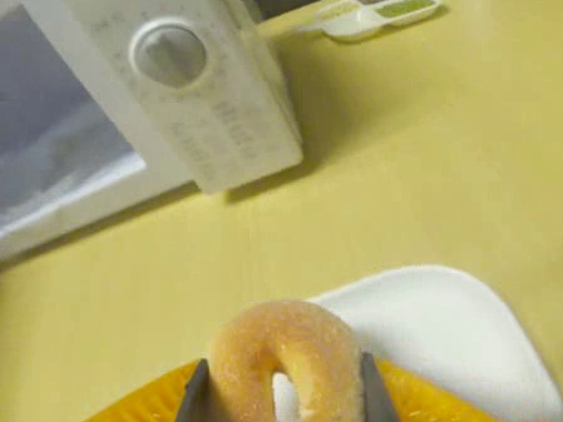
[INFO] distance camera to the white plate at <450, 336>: 17.3 cm
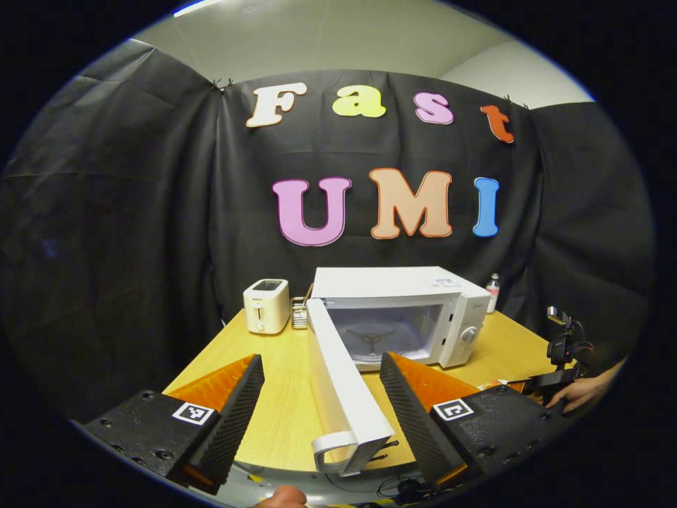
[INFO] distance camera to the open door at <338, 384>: 16.9 cm
